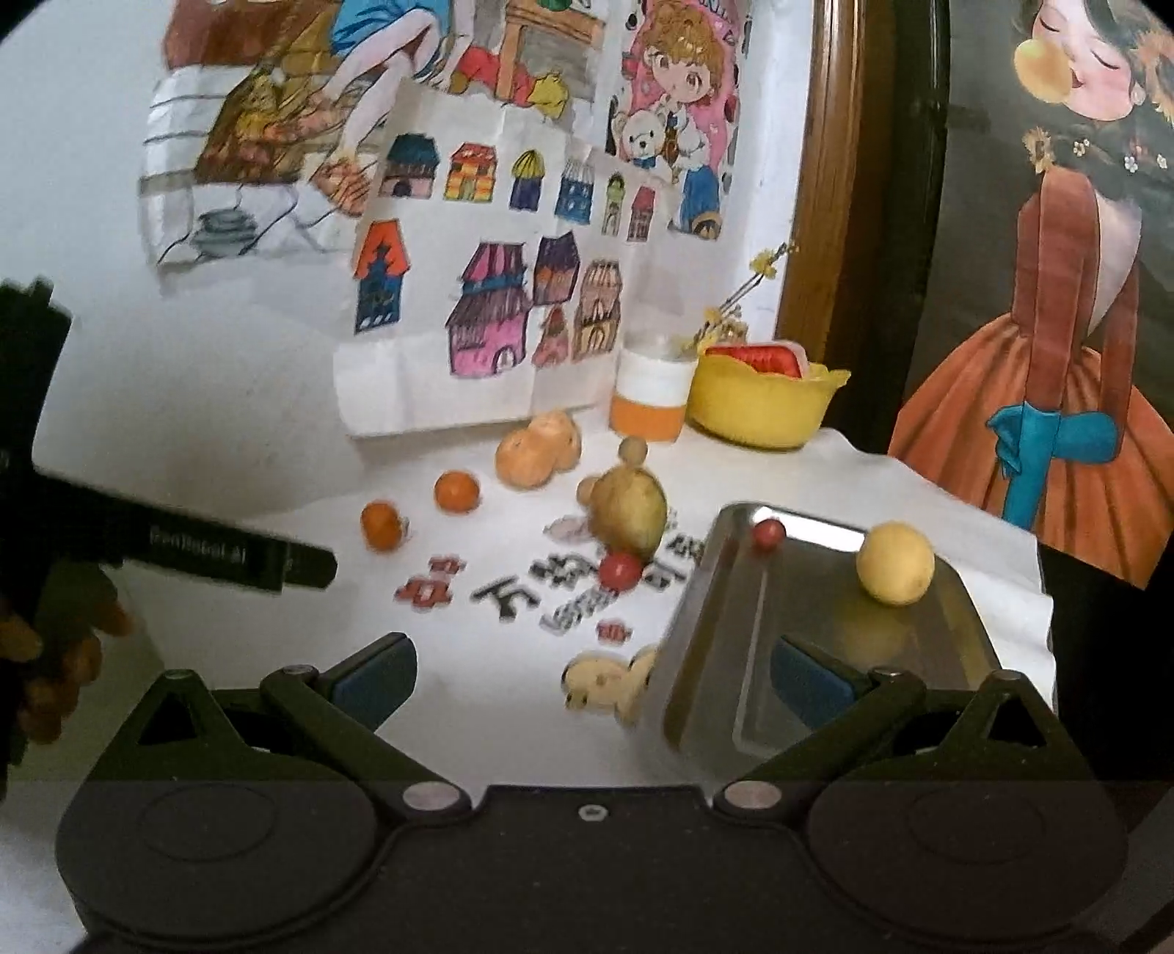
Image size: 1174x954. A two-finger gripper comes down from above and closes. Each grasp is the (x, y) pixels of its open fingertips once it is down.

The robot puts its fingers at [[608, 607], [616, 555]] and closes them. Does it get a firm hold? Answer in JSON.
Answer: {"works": false, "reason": "blocked"}

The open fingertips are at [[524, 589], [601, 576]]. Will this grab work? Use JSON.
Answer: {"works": false, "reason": "finger_hits_object"}

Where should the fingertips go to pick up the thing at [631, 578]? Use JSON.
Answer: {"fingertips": [[586, 578], [649, 581]]}

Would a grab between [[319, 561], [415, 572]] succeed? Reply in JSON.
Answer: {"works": false, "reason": "misses"}

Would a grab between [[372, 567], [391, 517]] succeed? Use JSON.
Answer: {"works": true}

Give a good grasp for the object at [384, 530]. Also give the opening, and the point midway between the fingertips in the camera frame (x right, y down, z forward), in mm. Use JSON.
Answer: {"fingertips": [[342, 531], [429, 547]], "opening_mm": 61, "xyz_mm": [-129, 20, 324]}

